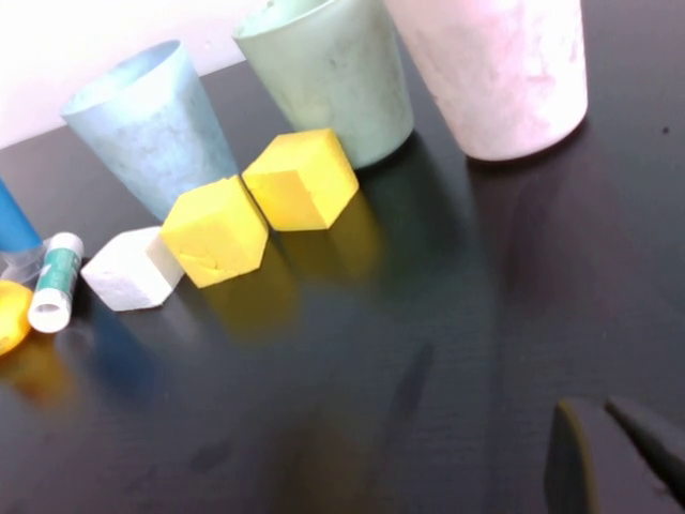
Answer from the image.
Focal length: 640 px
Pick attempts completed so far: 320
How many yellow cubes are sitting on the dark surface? Two yellow cubes.
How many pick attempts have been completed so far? So far, 320 pick attempts have been completed.
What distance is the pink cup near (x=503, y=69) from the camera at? 0.248 meters
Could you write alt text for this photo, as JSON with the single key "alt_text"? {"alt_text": "Pastel cups, colored blocks and a few small items on a shiny dark tabletop."}
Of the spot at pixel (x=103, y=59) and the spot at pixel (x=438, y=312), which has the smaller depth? The spot at pixel (x=438, y=312)
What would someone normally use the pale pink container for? It looks like a cup, which is normally used for holding drinks.
